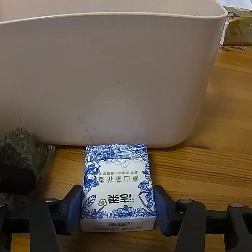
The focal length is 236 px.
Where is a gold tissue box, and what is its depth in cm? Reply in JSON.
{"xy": [246, 25], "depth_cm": 36.8}
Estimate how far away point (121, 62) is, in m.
0.130
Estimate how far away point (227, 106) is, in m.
0.251
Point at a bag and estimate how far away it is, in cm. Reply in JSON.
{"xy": [13, 144], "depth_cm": 15.6}
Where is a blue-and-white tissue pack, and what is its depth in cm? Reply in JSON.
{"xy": [117, 183], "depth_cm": 13.7}
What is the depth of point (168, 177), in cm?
18.1
